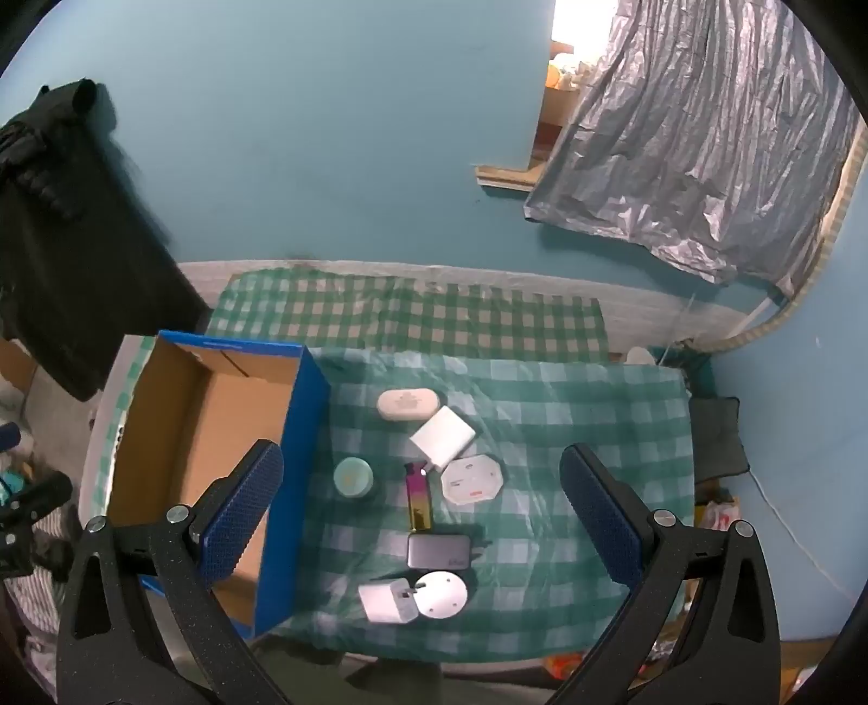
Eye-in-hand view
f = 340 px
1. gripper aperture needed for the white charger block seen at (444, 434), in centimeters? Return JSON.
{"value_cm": 5.9}
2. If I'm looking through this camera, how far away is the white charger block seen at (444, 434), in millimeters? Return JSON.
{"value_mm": 370}
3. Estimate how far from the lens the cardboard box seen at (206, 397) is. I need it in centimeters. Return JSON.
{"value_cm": 41.7}
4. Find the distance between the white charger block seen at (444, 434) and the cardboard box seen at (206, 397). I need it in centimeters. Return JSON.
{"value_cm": 34.6}
